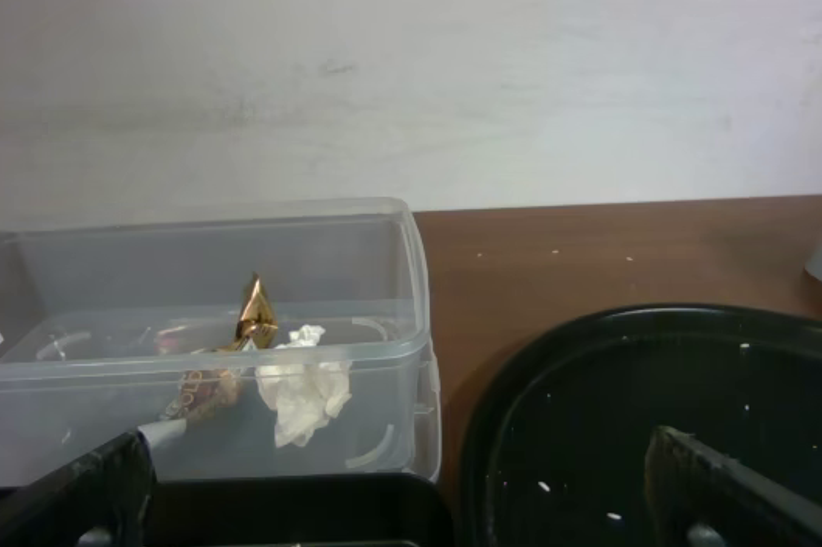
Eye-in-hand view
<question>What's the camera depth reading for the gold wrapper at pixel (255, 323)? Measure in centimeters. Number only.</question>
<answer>37.2</answer>
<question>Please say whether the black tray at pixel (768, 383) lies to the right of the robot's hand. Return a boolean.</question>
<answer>true</answer>
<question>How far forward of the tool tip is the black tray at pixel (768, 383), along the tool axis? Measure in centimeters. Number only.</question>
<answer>20.5</answer>
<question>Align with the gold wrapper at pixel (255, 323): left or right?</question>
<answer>left</answer>
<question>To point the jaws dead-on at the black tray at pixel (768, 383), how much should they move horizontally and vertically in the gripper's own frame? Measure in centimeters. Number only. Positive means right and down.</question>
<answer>[25.1, 14.3]</answer>
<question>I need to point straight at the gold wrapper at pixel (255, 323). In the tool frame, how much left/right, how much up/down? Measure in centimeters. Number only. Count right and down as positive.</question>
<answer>[-10.9, 12.1]</answer>
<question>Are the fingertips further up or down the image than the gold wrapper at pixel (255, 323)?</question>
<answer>down</answer>
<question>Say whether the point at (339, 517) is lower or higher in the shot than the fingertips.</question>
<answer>lower</answer>
